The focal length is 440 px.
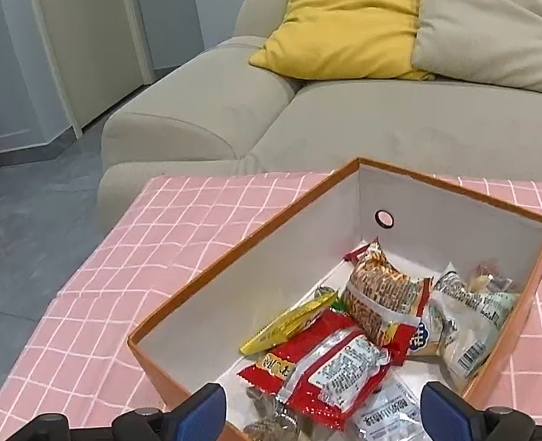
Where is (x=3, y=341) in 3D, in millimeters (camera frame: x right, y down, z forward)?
(-779, 309, 1058)

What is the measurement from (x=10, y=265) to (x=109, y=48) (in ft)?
5.370

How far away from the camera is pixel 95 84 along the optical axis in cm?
238.5

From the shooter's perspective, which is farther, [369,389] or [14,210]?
[14,210]

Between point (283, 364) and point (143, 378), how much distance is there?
0.511ft

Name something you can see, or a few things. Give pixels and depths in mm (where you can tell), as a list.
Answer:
- snacks (344, 358): 311 mm
- box (179, 382)

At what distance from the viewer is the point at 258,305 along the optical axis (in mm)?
390

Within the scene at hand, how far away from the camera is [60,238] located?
4.675 feet

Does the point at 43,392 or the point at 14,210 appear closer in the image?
the point at 43,392

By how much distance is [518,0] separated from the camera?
2.770 feet

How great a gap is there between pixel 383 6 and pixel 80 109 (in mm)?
1887

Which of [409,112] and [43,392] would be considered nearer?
[43,392]

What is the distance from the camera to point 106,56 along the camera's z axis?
2.438 m

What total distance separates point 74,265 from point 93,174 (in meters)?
0.617

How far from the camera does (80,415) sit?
362 millimetres

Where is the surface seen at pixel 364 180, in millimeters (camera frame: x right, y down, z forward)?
(96, -42, 450)

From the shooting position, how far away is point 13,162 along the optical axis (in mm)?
2131

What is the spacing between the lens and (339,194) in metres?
0.433
